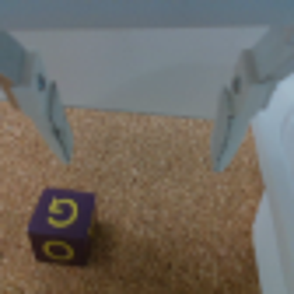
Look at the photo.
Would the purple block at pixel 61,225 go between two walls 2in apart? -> Yes
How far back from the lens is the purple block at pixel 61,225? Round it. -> The estimated depth of the purple block at pixel 61,225 from the camera is 9in.
